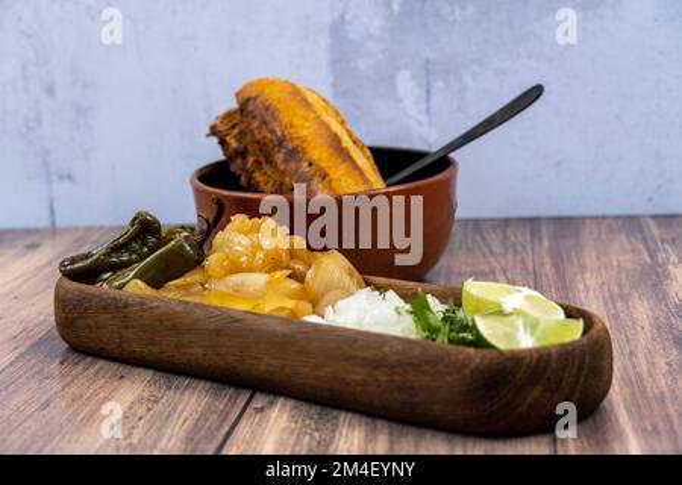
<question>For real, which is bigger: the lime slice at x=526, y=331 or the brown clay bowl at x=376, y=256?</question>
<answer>brown clay bowl</answer>
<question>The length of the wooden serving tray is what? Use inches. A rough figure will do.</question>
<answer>10</answer>
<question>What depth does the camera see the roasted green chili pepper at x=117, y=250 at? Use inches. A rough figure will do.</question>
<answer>36</answer>
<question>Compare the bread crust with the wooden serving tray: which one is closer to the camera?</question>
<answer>wooden serving tray</answer>
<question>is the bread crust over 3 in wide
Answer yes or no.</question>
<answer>No</answer>
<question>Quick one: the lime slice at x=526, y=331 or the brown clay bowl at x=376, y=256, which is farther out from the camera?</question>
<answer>brown clay bowl</answer>
